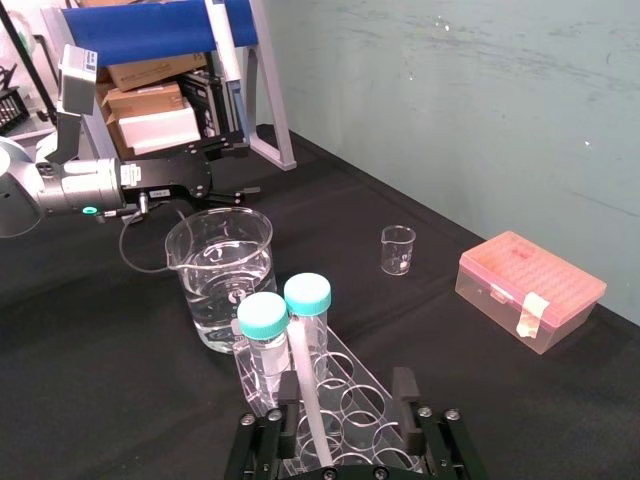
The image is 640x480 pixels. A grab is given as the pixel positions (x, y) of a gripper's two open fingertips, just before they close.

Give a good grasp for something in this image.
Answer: [[372, 251], [420, 256]]

